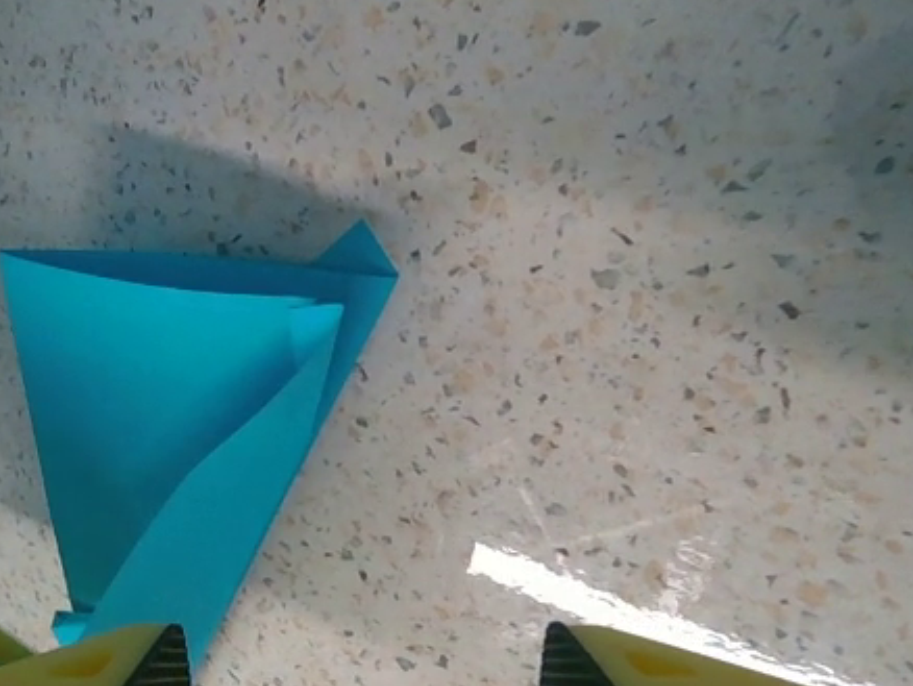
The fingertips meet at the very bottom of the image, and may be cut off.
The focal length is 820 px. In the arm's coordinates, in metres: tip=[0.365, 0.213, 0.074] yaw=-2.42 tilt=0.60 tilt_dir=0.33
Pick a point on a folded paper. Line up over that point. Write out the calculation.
Folded paper: at (171, 415)
Where the gripper would land: (560, 478)
Gap right in the picture ~ -0.069 m
Gap up in the picture ~ 0.008 m
Picture right, in the arm's axes = (cos(yaw), sin(yaw)) = (cos(-2.42), sin(-2.42)) = (-0.751, -0.661)
Picture up, in the arm's axes = (-sin(yaw), cos(yaw)) = (0.661, -0.751)
Move = gap right * picture right + gap up * picture up = -0.069 * (-0.751, -0.661) + 0.008 * (0.661, -0.751) = (0.057, 0.040) m
Goal = tip + move = (0.365, 0.213) + (0.057, 0.040) = (0.422, 0.253) m
Length of the move = sqrt(0.057**2 + 0.040**2) = 0.070 m
Already lined up (within 0.02 m)? 0.070 >= 0.02, so no
